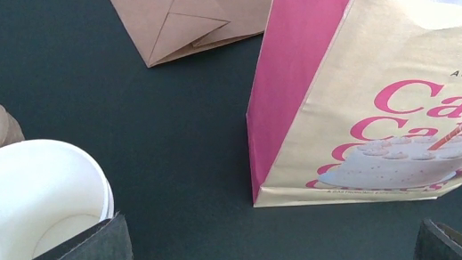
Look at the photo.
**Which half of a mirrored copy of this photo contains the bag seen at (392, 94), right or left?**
left

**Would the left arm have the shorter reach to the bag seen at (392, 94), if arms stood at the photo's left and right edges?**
no

